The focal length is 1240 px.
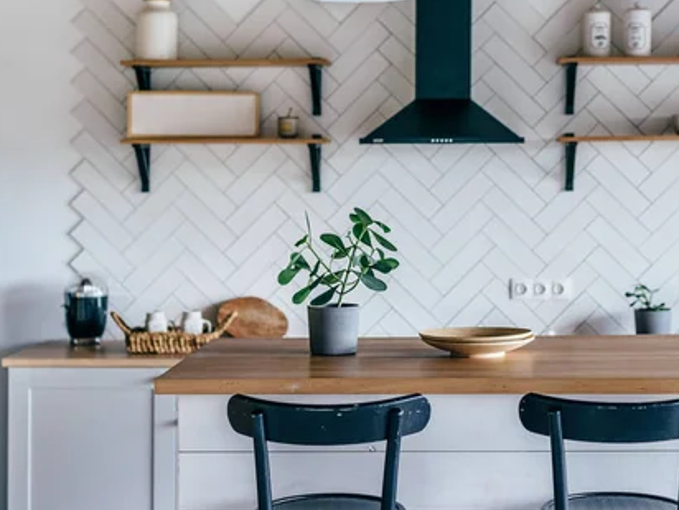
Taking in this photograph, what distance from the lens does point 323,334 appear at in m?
3.53

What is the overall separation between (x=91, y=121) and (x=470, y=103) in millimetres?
1610

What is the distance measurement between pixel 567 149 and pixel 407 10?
887 mm

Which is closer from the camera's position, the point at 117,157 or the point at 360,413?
the point at 360,413

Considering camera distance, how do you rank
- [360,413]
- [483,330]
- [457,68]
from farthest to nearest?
[457,68], [483,330], [360,413]

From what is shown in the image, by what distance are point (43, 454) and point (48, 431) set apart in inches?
3.7

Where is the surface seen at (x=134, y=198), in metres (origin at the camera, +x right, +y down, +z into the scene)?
(-0.87, -0.24, 5.28)

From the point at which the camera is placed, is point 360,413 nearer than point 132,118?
Yes

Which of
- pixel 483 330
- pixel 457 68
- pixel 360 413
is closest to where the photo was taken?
pixel 360 413

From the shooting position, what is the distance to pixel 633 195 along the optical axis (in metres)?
5.18

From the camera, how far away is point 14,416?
4.86 metres

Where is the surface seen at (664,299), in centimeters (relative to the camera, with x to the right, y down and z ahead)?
(137, 19, 516)

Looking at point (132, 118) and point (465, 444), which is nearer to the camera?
point (465, 444)

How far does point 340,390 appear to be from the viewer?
125 inches

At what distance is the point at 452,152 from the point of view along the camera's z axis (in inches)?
205

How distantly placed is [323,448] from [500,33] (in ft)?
8.03

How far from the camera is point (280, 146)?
5.25 m

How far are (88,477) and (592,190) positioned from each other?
2367 mm

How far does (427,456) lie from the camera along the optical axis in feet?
10.9

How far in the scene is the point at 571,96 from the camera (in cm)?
511

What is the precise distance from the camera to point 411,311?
5.23m

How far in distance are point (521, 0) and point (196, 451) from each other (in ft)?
8.84

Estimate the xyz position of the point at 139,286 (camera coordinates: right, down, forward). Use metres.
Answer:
(-0.85, 0.13, 5.29)
